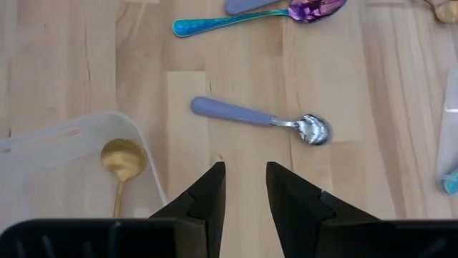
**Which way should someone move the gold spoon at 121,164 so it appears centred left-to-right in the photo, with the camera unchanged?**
Right

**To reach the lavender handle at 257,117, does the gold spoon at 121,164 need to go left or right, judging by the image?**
Right

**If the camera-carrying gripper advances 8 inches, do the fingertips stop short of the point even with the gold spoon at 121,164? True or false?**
False

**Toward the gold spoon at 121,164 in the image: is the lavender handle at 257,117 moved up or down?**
Down

